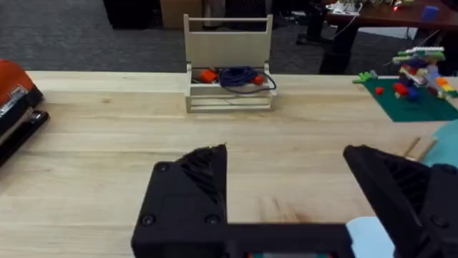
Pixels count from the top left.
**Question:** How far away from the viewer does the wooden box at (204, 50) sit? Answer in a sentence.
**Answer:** The wooden box at (204, 50) lies at roughly 57.3 cm from the camera.

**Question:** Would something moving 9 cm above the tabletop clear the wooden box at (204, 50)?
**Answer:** no

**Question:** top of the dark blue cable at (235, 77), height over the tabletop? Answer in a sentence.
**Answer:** Measured up from the tabletop, the highest point of the dark blue cable at (235, 77) is at 5.7 cm.

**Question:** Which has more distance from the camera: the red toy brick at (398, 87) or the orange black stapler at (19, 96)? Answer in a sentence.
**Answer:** Of the orange black stapler at (19, 96) and the red toy brick at (398, 87), the camera is farther from the red toy brick.

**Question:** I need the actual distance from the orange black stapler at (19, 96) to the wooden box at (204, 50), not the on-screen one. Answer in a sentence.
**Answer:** Measured in 3D, the distance from the orange black stapler at (19, 96) to the wooden box at (204, 50) is 36.1 cm.

